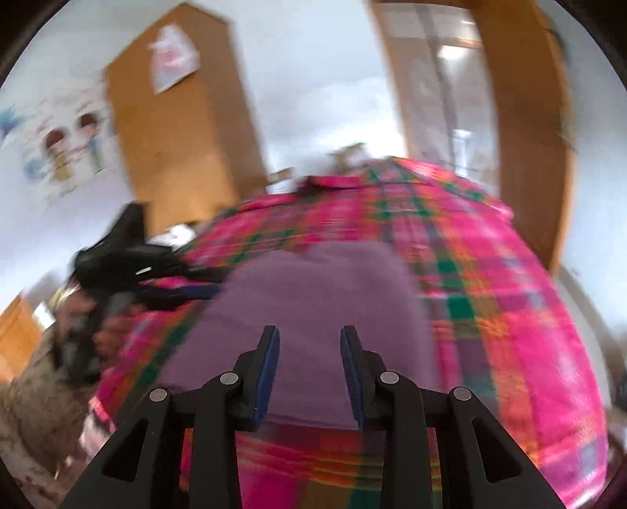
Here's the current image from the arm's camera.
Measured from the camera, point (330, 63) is 1134 mm away.
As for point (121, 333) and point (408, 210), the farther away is point (408, 210).
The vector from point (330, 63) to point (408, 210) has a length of 1381 mm.
